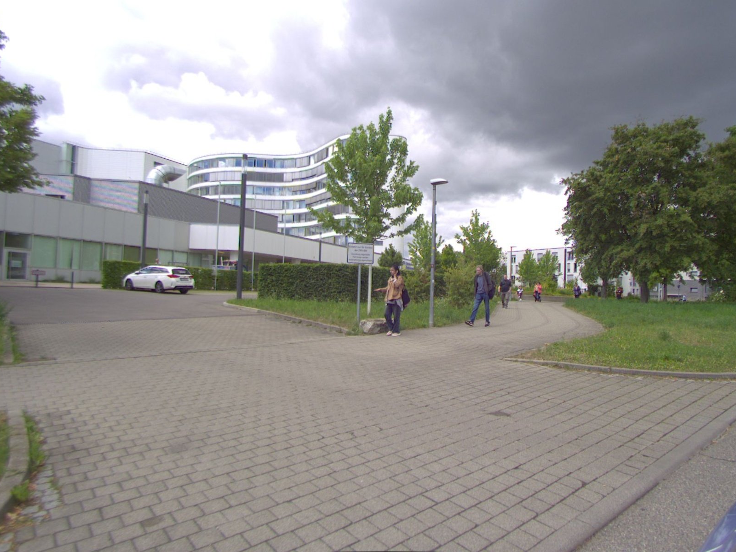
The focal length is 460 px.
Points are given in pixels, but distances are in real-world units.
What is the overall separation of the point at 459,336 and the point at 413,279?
923 centimetres

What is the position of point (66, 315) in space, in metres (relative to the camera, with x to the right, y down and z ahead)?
(-8.11, 1.03, 12.66)

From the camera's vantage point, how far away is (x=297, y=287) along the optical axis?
65.1ft

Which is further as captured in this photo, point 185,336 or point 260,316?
point 260,316

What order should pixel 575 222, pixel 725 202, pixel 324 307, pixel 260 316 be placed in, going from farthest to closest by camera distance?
pixel 575 222 > pixel 725 202 > pixel 324 307 > pixel 260 316

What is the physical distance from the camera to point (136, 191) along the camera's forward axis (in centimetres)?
4481

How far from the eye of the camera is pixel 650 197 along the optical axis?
968 inches

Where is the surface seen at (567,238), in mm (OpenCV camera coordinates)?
(21393, -3904, 48026)

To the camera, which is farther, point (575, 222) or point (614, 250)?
point (575, 222)

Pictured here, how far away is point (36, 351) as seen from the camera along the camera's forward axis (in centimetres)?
809

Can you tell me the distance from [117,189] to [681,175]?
150 ft

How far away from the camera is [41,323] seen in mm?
11217

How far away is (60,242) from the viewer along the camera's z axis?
34.6 m

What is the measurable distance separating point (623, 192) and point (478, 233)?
12.4 meters

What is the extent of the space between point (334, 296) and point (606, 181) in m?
15.1

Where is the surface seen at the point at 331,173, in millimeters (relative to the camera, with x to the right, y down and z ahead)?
(-1181, -3240, 14955)

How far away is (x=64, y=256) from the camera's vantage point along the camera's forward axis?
3479 centimetres

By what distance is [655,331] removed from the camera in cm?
1089

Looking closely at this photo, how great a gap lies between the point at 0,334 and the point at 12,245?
28772 millimetres

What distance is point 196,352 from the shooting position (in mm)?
8168

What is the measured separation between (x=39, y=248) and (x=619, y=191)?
3791 cm

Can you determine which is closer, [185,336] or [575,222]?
[185,336]

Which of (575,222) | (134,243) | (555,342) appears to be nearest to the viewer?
(555,342)
